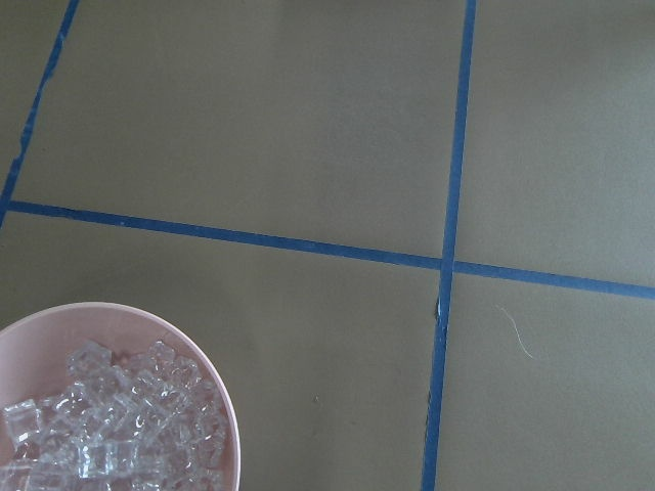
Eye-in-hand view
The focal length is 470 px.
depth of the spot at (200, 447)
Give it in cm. 33.9
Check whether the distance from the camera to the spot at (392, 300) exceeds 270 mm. yes
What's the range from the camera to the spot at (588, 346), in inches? 15.3
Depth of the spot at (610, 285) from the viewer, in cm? 40.0
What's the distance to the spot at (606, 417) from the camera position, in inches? 14.7
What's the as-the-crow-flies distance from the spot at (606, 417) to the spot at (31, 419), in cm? 43.6
